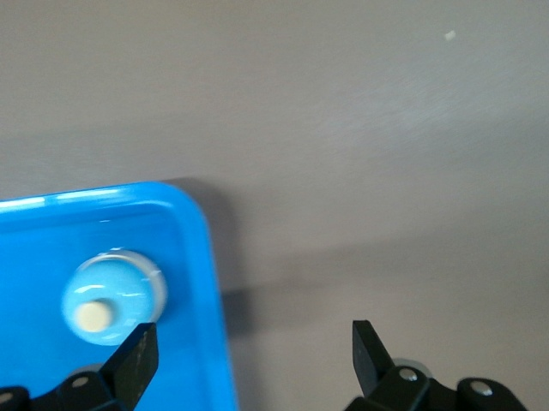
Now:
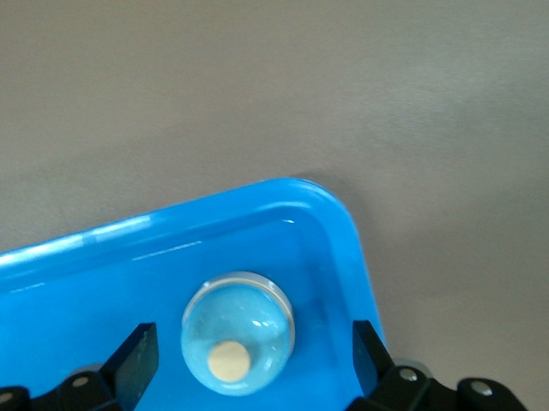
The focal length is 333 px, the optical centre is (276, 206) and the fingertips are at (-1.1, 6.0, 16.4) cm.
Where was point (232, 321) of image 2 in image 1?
[105, 288]
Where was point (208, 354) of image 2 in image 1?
[78, 308]
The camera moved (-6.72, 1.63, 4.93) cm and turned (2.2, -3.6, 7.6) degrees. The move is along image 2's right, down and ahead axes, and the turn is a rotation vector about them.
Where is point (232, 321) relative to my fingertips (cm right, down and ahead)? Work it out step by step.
Same point in image 1: (105, 288)
Lens distortion: small
With the camera's turn undone = (105, 288) rotated by (-2.2, 3.6, -7.6) degrees = (142, 319)
Disparity in x = 142 − 232 = -90 px
Pixels from centre = 142 − 276 = -134 px
Depth = (focal length × move right − pixels from centre × move ahead) / disparity = (333 × (-6.72) − (-134) × 4.93) / (-90) = (-2237.76 − (-660.62)) / (-90) = -1577.14 / (-90) = 17.5 cm
Right of the camera = (x − centre x) × depth / focal length = (232 − 276) × 17.5 / 333 = -2.3 cm
Down from the camera = (y − centre y) × depth / focal length = (321 − 206) × 17.5 / 333 = 6.0 cm
From the fingertips = (right, down, depth) − fingertips = (-2.3, 6.0, 17.5) − (-1.1, 6.0, 16.4) = (-1.2, 0.0, 1.1) cm
If I closed now, would that point be between the fingertips? maybe
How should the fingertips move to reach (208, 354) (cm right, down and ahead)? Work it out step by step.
Same point in image 1: (78, 308)
Lens distortion: small
With the camera's turn undone = (78, 308) rotated by (-2.2, 3.6, -7.6) degrees = (118, 342)
Disparity in x = 118 − 208 = -90 px
Pixels from centre = 118 − 276 = -158 px
Depth = (focal length × move right − pixels from centre × move ahead) / disparity = (333 × (-6.72) − (-158) × 4.93) / (-90) = (-2237.76 − (-778.94)) / (-90) = -1458.82 / (-90) = 16.2 cm
Right of the camera = (x − centre x) × depth / focal length = (208 − 276) × 16.2 / 333 = -3.3 cm
Down from the camera = (y − centre y) × depth / focal length = (354 − 206) × 16.2 / 333 = 7.2 cm
From the fingertips = (right, down, depth) − fingertips = (-3.3, 7.2, 16.2) − (-1.1, 6.0, 16.4) = (-2.2, 1.2, -0.2) cm
If I closed now, would that point be between the fingertips? maybe
